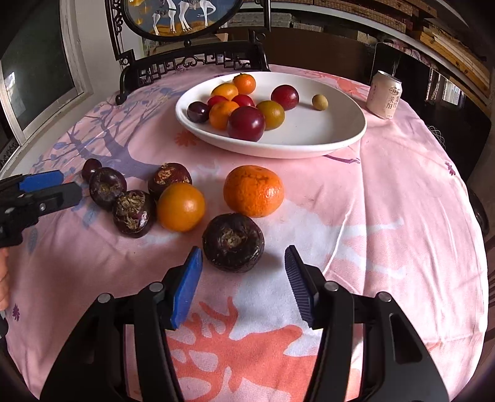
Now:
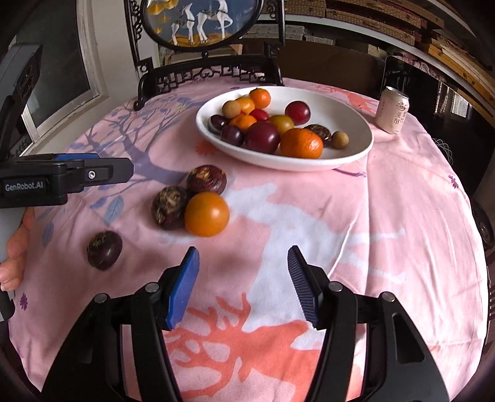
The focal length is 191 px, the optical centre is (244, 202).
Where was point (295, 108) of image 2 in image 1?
[282, 92]
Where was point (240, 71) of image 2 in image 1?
[225, 59]
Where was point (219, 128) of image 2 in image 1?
[200, 116]
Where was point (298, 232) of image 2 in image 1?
[288, 225]
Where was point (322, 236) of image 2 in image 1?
[315, 230]
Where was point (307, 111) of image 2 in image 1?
[295, 95]
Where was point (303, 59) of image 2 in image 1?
[290, 46]
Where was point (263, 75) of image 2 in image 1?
[248, 61]
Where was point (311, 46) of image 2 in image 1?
[299, 33]
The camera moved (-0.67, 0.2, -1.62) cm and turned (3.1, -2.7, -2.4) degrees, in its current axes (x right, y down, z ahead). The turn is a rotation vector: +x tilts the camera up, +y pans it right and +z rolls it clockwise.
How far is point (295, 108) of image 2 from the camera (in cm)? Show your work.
In image 1: (282, 92)
Lens distortion: too large to triangulate
Depth by eye ≈ 24.5 cm
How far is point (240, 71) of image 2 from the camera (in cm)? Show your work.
In image 1: (225, 59)
Lens distortion: too large to triangulate
Depth by eye ≈ 41.1 cm
